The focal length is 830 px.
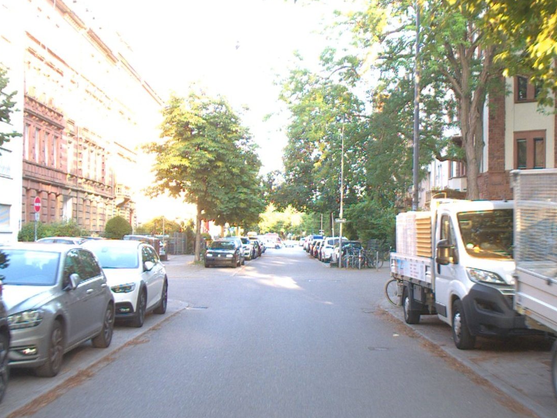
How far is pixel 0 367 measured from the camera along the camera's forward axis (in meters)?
7.93

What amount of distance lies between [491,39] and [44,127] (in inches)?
1565

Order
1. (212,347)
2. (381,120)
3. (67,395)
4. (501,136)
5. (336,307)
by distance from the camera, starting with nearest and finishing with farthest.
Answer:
1. (67,395)
2. (212,347)
3. (336,307)
4. (381,120)
5. (501,136)

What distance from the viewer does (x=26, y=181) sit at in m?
47.2

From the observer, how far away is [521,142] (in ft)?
183

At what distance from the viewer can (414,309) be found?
1594 cm

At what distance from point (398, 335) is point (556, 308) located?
6411mm

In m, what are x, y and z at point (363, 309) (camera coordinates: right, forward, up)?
(1.99, 19.26, -2.25)

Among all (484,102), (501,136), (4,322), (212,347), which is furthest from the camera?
(501,136)

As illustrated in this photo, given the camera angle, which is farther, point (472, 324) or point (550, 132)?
point (550, 132)

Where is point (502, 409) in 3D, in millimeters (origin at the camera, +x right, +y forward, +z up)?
(2116, 7717, -1800)

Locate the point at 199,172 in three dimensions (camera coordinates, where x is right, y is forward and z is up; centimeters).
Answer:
(-442, 4678, 195)

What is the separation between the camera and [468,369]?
400 inches

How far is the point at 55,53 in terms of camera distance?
52482mm

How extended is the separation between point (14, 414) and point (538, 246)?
5193mm

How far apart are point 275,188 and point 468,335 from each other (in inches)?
2448

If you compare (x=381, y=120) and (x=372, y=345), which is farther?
(x=381, y=120)

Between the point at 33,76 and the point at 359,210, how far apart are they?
1063 inches

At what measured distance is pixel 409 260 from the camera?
629 inches

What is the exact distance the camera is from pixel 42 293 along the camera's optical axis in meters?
9.48

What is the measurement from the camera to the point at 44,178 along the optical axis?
165 ft

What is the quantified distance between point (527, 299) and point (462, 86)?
34.7m

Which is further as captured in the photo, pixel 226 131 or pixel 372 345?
pixel 226 131
